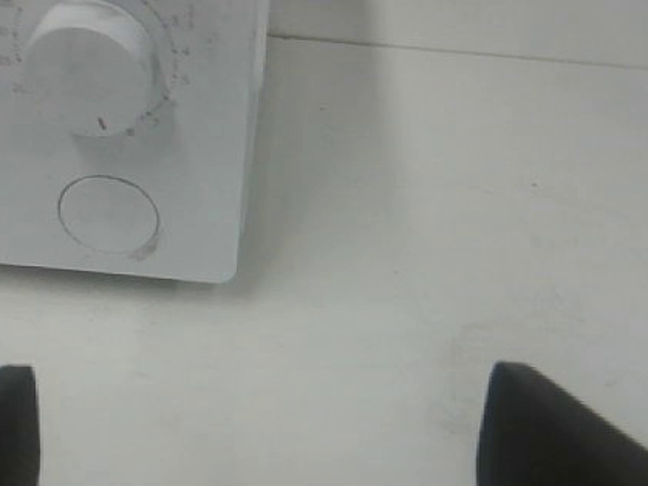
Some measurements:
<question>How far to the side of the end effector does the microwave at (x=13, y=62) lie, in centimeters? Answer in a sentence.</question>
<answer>In the left-right direction, the microwave at (x=13, y=62) is displaced from the claw by 7.3 centimeters to the left.</answer>
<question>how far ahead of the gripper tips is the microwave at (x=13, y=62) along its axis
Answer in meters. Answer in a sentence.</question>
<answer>Projected onto the approach axis, the distance from the fingertips to the microwave at (x=13, y=62) comes to 0.141 meters.</answer>
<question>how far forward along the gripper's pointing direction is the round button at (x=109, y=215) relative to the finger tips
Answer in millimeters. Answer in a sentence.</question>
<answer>The round button at (x=109, y=215) lies ahead of the gripper tips, along the gripper axis, by 157 millimeters.</answer>
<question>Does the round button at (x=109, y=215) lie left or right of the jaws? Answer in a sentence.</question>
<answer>In the photo, the round button at (x=109, y=215) is found to the left of the gripper.</answer>
